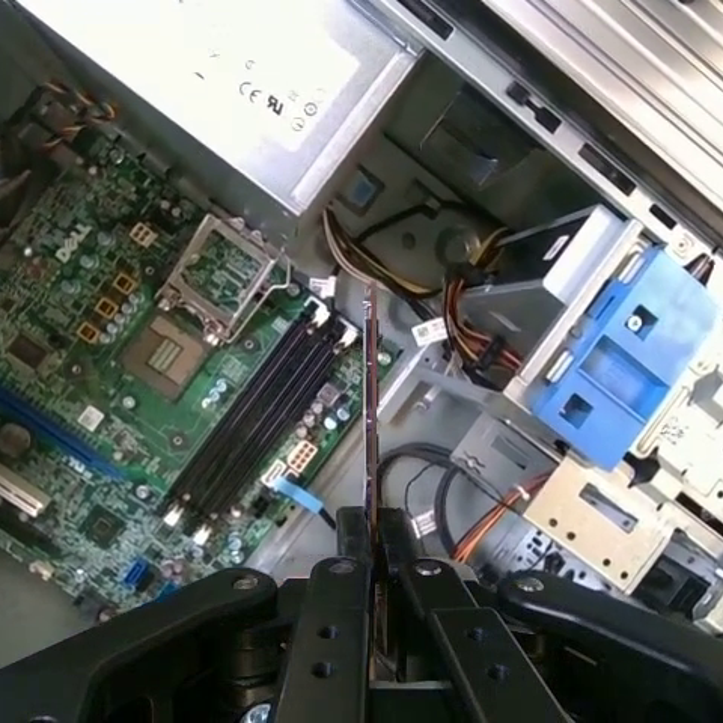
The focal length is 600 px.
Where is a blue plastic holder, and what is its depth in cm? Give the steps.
Location: (648, 324)
Endpoints: (564, 439), (686, 272)
Span in the image = sqrt((686 - 564)^2 + (439 - 272)^2) = 207 px
True span: about 8.1 cm
Depth = focal length * true span / span in the image = 600 * 8.1 / 207 = 23.5 cm
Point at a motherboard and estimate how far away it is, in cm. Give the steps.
Location: (136, 398)
Endpoints: (18, 560), (253, 235)
Span in the image = sqrt((253 - 18)^2 + (560 - 235)^2) = 401 px
True span: about 24.9 cm
Depth = focal length * true span / span in the image = 600 * 24.9 / 401 = 37.3 cm
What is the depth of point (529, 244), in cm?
28.6
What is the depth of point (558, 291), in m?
0.239
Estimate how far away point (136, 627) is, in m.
0.094
